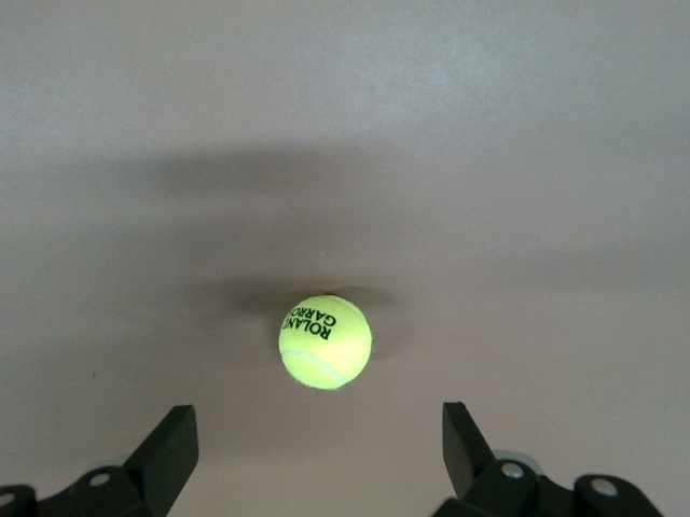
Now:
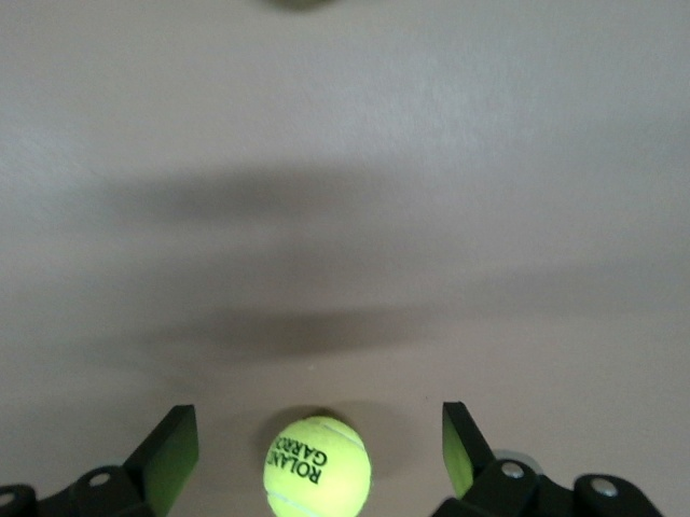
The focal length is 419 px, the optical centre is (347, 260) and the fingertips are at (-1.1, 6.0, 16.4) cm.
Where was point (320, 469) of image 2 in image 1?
[330, 328]
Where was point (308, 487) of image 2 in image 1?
[319, 342]
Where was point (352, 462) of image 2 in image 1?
[357, 326]
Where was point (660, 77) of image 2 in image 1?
out of view
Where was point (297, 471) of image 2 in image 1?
[309, 329]
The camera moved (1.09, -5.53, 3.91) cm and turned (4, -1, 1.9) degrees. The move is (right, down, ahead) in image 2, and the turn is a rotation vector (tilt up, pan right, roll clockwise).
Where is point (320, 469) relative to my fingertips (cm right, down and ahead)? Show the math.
In image 1: (330, 328)
Lens distortion: small
Corrected for the turn = (330, 328) rotated by (-4, 1, -1.9) degrees = (340, 359)
Parallax in y = 359 - 469 = -110 px
Pixels from centre = 359 - 260 = 99 px
Depth = (focal length · move down - pixels from centre · move ahead) / parallax = (419 · (-5.53) - 99 · 3.91) / (-110) = (-2317.07 - 387.09) / (-110) = -2704.16 / (-110) = 24.6 cm
Right of the camera = (x - centre x) · depth / focal length = (320 - 347) · 24.6 / 419 = -1.6 cm
Down from the camera = (y - centre y) · depth / focal length = (469 - 260) · 24.6 / 419 = 12.3 cm
Offset = (right, down, depth) - fingertips = (-1.6, 12.3, 24.6) - (-1.1, 6.0, 16.4) = (-0.5, 6.3, 8.2) cm
Is that point where the fingertips would close? no
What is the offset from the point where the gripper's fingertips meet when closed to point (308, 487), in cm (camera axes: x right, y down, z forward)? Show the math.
In image 1: (319, 342)
Lens distortion: small
Corrected for the turn = (319, 342) rotated by (-4, 1, -1.9) degrees = (329, 374)
Parallax in y = 374 - 487 = -113 px
Pixels from centre = 374 - 260 = 114 px
Depth = (focal length · move down - pixels from centre · move ahead) / parallax = (419 · (-5.53) - 114 · 3.91) / (-113) = (-2317.07 - 445.74) / (-113) = -2762.81 / (-113) = 24.4 cm
Right of the camera = (x - centre x) · depth / focal length = (308 - 347) · 24.4 / 419 = -2.3 cm
Down from the camera = (y - centre y) · depth / focal length = (487 - 260) · 24.4 / 419 = 13.2 cm
Offset = (right, down, depth) - fingertips = (-2.3, 13.2, 24.4) - (-1.1, 6.0, 16.4) = (-1.2, 7.2, 8.0) cm
Is that point where the fingertips would close? no
